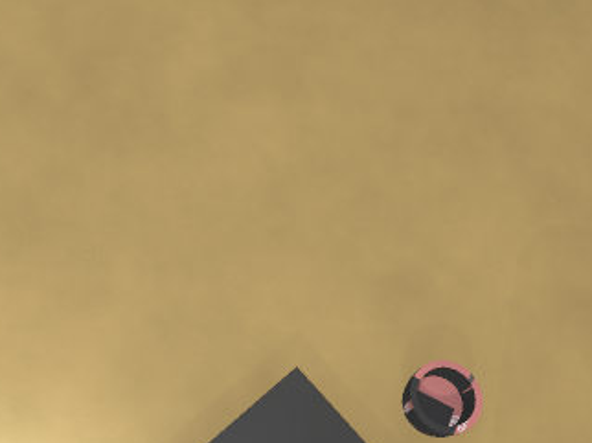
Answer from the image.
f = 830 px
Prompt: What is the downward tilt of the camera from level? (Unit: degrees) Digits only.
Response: 62

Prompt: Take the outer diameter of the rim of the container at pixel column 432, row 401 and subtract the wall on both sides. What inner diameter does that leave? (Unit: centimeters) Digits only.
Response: 2.7

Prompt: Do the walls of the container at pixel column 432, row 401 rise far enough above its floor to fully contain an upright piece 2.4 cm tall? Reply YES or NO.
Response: NO

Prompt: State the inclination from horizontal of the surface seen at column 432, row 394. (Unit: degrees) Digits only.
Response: 0

